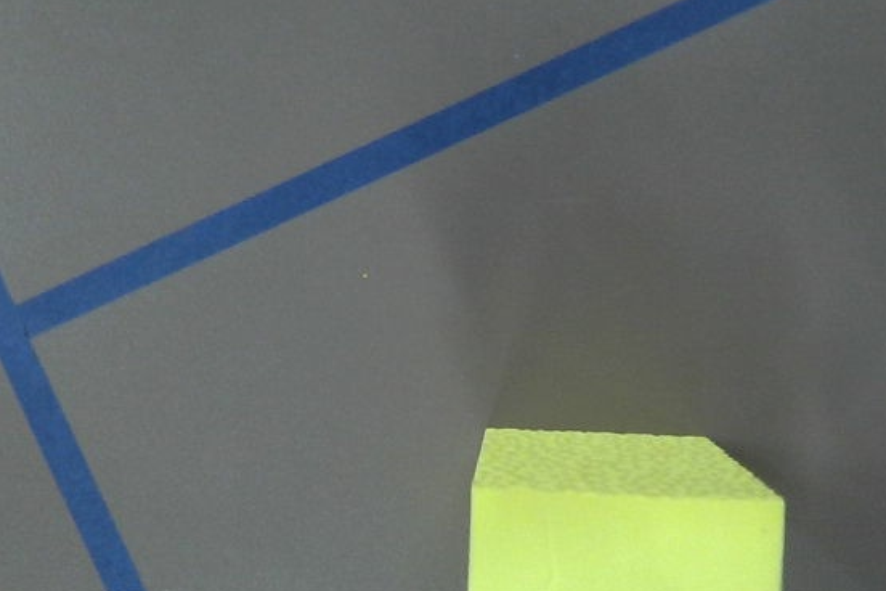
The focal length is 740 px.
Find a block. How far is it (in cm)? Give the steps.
Position in the image: (628, 550)
Endpoints: (470, 552), (780, 563)
Span in pixels = √((780 - 470)² + (563 - 552)²) = 310 px
True span ≈ 5.9 cm
Depth = focal length × true span / span in pixels = 740 × 5.9 / 310 = 14.1 cm
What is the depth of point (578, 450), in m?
0.182
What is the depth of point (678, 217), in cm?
20.4
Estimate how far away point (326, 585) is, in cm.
20.8
